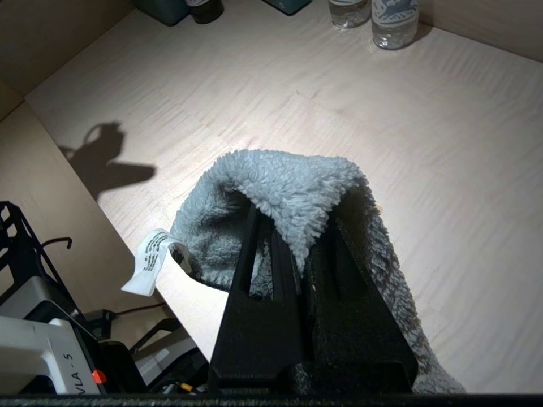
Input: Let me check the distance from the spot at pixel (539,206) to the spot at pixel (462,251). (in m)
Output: 0.093 m
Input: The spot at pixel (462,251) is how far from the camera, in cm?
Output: 37.7 cm
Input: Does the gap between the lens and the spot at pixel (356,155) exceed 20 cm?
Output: Yep
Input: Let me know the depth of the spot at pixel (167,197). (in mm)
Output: 522 mm
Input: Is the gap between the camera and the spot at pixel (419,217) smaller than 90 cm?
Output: Yep
